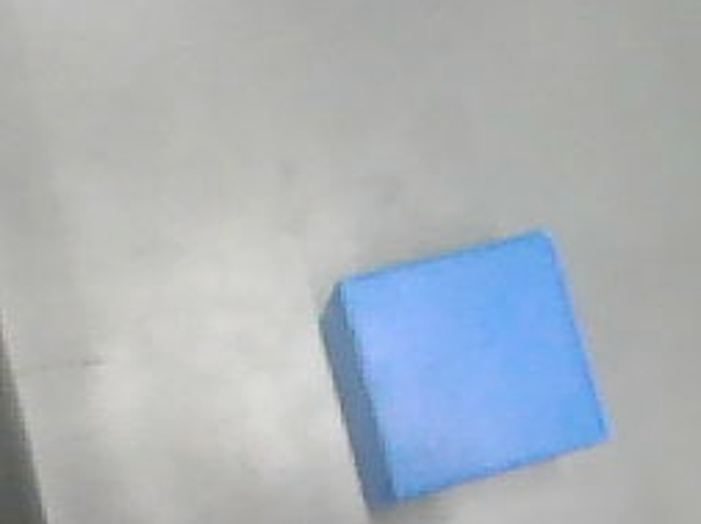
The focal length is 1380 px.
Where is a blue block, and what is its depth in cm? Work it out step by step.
Location: (458, 347)
Edges: (429, 259), (490, 473)
Span in pixels = √((490 - 429)² + (473 - 259)²) = 223 px
Real span ≈ 3.4 cm
Distance from the camera = focal length · real span / span in pixels = 1380 · 3.4 / 223 = 21.0 cm
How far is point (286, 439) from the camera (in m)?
0.238
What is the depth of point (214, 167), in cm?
24.4
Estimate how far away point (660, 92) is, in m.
0.269
